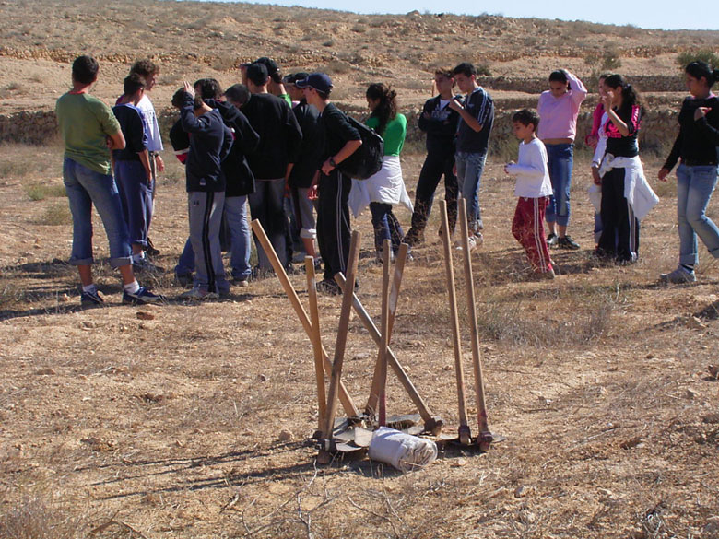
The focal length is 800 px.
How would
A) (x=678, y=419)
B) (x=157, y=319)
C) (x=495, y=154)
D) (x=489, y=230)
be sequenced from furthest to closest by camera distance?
(x=495, y=154) > (x=489, y=230) > (x=157, y=319) > (x=678, y=419)

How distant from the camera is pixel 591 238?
8344 millimetres

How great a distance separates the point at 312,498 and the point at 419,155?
12782mm

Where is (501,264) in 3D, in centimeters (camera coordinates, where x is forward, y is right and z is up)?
(706, 126, 4)

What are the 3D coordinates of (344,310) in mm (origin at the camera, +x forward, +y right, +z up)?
(3049, -58, -155)

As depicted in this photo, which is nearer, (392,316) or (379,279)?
(392,316)

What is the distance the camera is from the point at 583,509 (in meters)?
2.79

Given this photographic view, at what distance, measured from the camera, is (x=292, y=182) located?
6.75 metres

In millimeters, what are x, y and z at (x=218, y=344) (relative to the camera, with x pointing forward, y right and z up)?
(5059, -892, -474)

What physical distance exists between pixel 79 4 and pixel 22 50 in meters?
18.9

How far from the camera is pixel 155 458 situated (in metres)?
3.41

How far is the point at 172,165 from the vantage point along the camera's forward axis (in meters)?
14.7

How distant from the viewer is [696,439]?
10.6ft

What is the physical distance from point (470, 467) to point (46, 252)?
5867 mm

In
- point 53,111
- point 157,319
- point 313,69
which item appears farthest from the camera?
point 313,69

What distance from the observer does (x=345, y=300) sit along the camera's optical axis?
3.04 meters

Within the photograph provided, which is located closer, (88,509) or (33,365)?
(88,509)

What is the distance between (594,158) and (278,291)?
3084 millimetres

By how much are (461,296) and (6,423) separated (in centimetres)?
316

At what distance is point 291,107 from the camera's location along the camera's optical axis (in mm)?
6961

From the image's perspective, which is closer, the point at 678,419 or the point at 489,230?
the point at 678,419

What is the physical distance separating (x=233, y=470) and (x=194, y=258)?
3.56m

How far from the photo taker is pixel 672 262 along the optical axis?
6.79m
